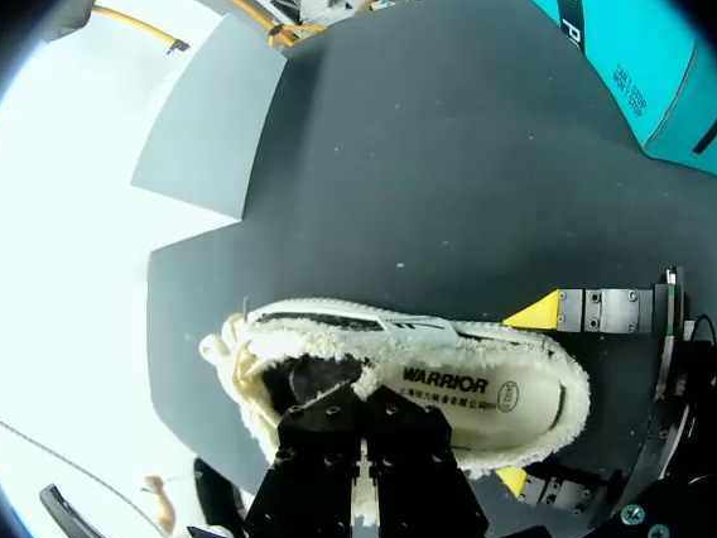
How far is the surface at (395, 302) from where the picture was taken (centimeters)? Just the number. 18.4
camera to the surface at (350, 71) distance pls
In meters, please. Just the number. 0.247
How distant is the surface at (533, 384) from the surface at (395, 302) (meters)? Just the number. 0.107
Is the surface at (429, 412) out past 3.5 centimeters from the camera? yes
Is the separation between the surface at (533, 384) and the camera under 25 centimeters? yes
